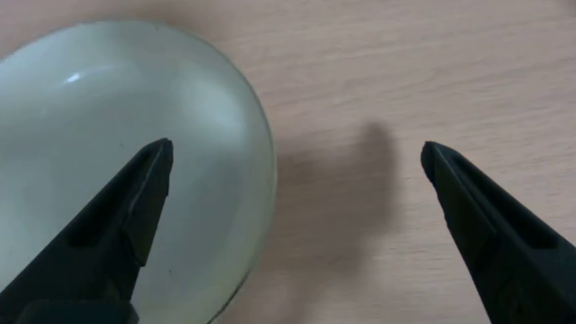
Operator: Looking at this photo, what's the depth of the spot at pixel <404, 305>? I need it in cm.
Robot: Around 13.5 cm
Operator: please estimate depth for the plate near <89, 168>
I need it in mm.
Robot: Around 152 mm
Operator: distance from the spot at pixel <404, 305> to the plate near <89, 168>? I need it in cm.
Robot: Around 15.4 cm
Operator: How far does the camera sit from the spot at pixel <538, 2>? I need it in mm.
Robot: Around 179 mm
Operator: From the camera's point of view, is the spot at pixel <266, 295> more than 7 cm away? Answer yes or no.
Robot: Yes
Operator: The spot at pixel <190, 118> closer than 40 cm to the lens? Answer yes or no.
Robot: Yes
